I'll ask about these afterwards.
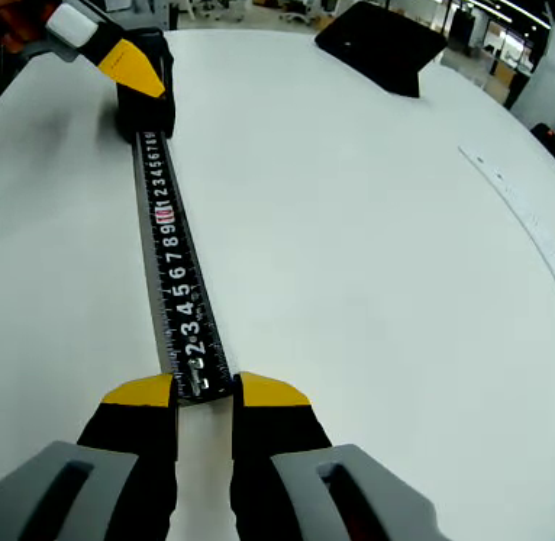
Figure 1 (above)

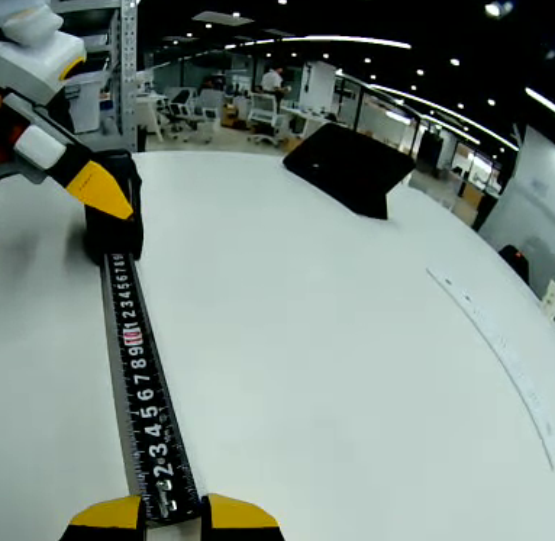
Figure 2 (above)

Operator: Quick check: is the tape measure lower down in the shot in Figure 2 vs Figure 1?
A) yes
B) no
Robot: A
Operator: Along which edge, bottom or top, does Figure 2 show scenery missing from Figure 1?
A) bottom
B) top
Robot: B
